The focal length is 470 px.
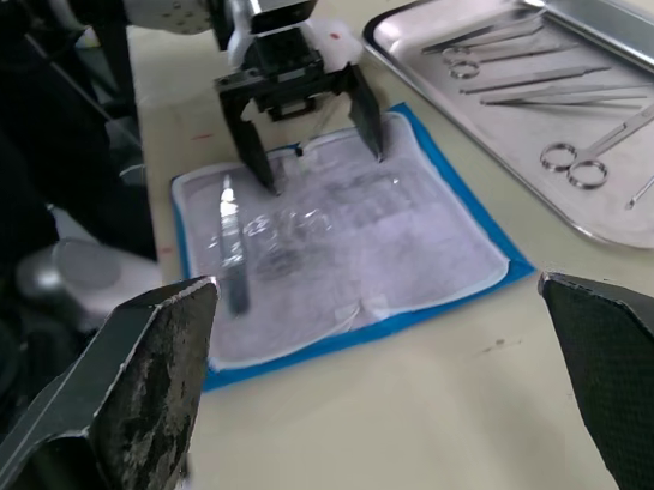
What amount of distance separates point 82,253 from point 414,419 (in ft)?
1.275

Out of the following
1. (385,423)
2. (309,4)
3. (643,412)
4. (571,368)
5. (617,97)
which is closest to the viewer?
(643,412)

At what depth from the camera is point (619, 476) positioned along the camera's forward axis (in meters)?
0.074

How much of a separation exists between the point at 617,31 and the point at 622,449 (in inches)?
16.89

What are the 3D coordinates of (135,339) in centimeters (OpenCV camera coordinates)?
(-2.7, 1.3, 6.6)

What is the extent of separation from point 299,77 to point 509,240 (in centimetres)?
17.5

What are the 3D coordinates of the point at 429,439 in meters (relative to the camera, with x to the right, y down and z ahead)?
(0.045, 0.086, 0.206)

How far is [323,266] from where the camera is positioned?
266 millimetres

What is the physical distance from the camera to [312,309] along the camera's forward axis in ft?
0.815

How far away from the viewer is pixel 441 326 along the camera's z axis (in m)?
0.237

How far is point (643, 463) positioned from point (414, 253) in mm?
200

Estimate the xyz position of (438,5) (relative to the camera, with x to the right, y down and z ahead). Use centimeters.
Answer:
(9.9, -21.3, 42.2)

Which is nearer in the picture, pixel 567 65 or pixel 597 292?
pixel 597 292

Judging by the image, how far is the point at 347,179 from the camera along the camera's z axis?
1.019ft

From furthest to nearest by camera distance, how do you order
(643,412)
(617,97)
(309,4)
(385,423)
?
1. (617,97)
2. (309,4)
3. (385,423)
4. (643,412)

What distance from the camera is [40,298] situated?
1.375 ft

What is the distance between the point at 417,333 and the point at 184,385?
0.173 meters

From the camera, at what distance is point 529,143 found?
12.59 inches

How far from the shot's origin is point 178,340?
0.078m

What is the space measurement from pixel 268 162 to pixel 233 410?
0.159 m

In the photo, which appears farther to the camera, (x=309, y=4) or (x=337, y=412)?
(x=309, y=4)

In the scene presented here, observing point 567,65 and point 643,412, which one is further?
point 567,65

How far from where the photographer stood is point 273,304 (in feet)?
0.832
